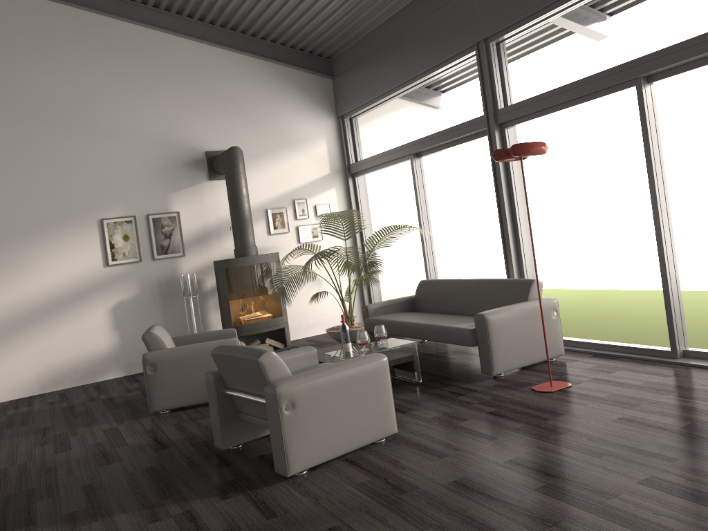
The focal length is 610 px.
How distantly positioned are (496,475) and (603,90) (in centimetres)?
339

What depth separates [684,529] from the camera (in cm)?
235

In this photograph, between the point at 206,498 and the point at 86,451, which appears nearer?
the point at 206,498

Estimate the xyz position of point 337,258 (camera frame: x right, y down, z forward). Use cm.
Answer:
(-24, 24, 860)

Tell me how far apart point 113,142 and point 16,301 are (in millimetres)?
2177

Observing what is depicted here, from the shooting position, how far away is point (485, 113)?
6191 mm

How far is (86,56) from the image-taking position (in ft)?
24.4

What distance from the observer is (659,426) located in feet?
11.3

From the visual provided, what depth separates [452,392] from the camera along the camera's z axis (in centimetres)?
473

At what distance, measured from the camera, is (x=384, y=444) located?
148 inches

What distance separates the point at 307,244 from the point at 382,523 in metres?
6.09

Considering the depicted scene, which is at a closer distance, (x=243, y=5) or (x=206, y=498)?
(x=206, y=498)

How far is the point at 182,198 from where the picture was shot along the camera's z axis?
7.88 m

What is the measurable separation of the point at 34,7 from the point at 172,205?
277 centimetres

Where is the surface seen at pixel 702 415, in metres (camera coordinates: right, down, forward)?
(2.00, 1.00, 3.52)

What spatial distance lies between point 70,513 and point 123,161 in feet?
16.6

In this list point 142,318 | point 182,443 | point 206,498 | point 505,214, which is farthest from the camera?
point 142,318

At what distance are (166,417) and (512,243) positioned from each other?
11.9ft

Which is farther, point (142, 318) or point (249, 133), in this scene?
point (249, 133)

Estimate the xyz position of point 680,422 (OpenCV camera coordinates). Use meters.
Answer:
(1.85, 1.02, 3.46)

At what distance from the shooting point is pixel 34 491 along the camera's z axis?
3.77 metres

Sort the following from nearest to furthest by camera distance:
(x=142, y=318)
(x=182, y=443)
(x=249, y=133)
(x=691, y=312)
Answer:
(x=182, y=443) → (x=691, y=312) → (x=142, y=318) → (x=249, y=133)

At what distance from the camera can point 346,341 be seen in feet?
17.8
